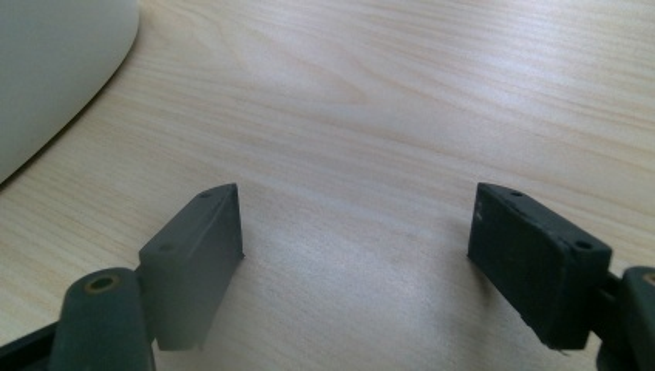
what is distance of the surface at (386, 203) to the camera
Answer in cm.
about 11.9 cm

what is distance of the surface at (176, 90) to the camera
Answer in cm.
about 14.5 cm

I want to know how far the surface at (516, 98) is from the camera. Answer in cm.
about 14.3 cm

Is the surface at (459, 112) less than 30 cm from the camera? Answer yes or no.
yes

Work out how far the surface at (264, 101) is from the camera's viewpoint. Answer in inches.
about 5.6 in

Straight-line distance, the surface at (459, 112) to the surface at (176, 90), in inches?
about 4.8 in

